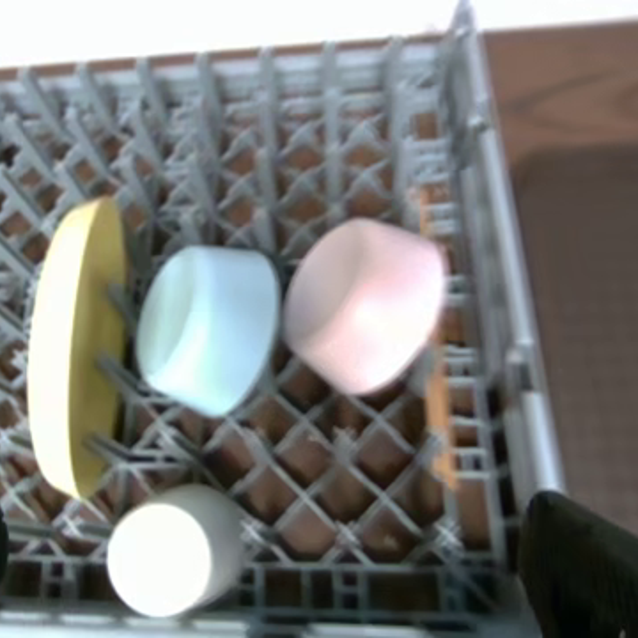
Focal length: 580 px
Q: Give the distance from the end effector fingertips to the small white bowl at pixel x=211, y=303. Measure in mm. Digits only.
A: 254
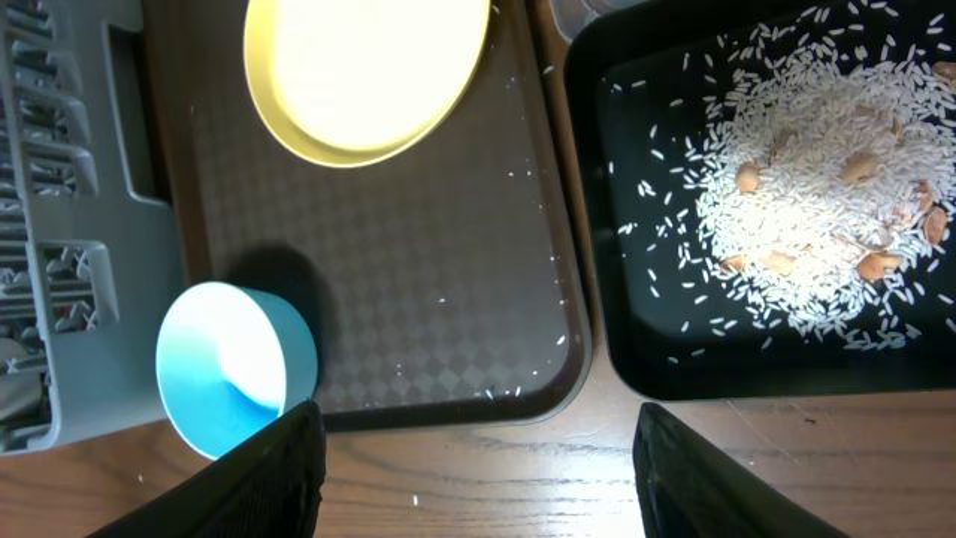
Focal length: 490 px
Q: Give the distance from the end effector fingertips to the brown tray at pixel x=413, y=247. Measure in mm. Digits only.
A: 227
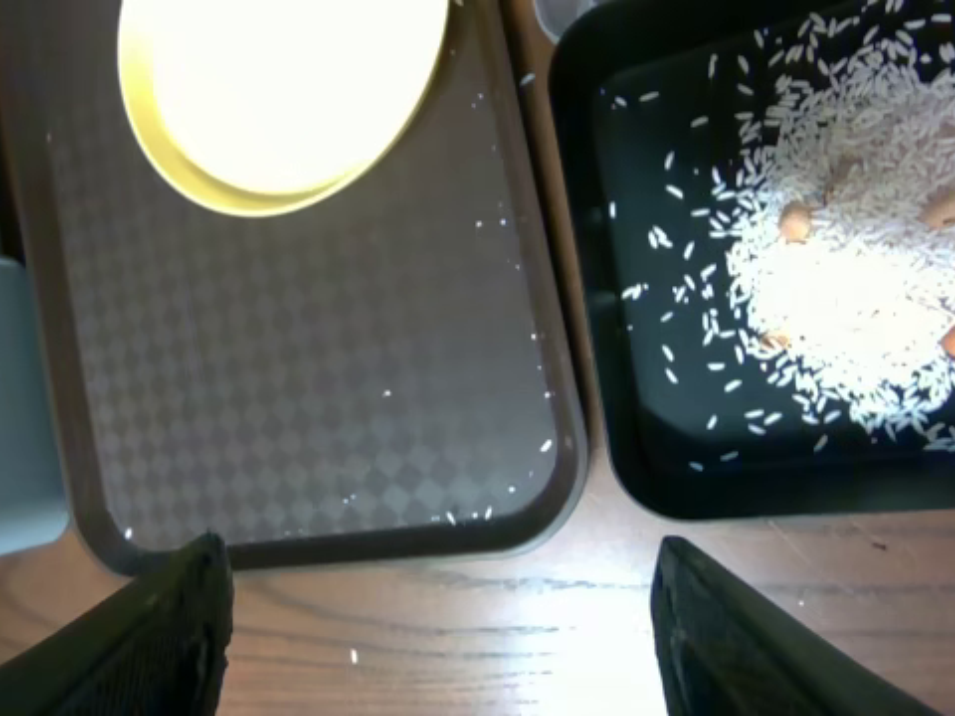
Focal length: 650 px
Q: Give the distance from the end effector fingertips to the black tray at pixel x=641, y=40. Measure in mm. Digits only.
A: 229
